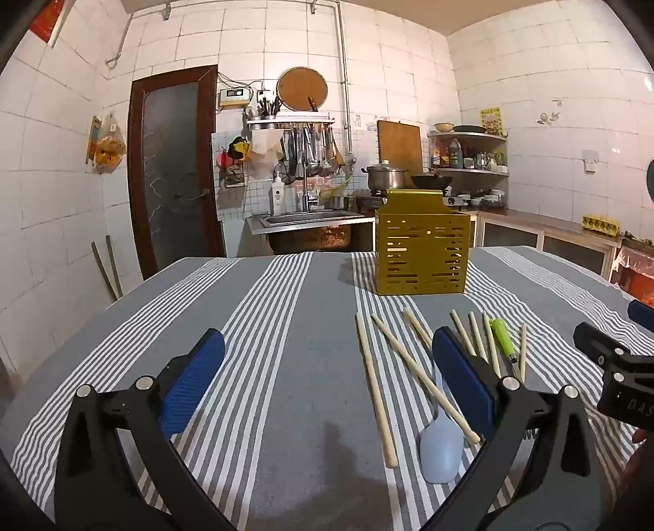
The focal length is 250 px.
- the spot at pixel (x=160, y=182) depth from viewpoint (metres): 1.37
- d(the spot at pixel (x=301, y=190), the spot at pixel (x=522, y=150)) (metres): 1.89
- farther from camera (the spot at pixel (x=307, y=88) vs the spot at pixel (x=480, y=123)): spot at pixel (x=480, y=123)
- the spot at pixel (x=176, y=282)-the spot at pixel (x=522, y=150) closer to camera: spot at pixel (x=176, y=282)
